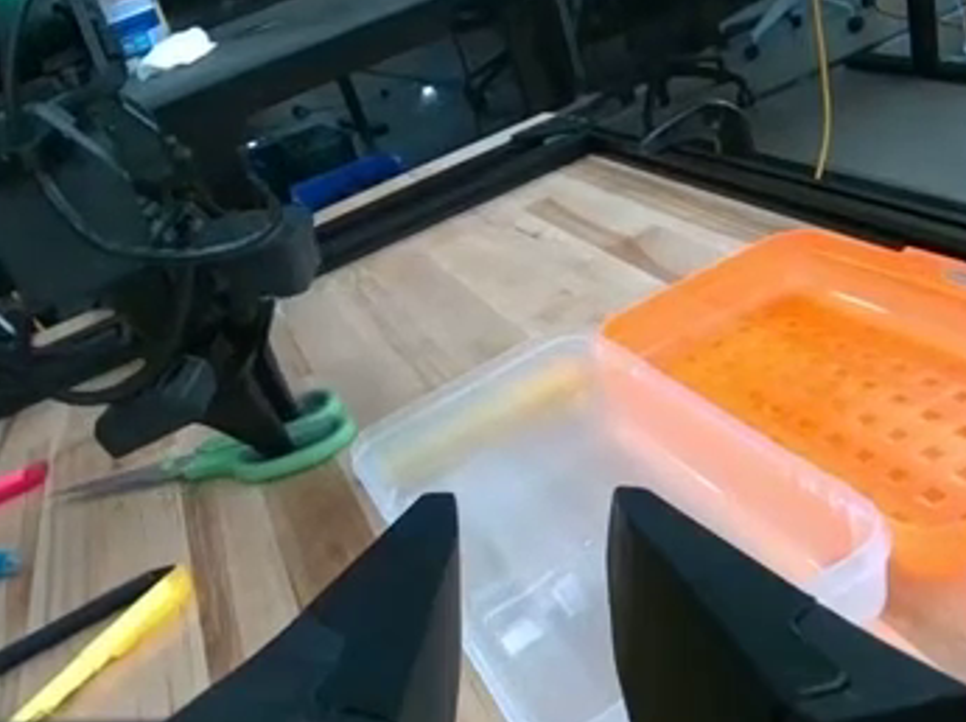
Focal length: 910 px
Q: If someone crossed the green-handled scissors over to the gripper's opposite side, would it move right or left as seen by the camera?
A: right
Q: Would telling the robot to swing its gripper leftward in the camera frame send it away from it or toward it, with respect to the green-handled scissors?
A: toward it
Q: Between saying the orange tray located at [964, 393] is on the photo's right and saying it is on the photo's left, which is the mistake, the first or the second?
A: the second
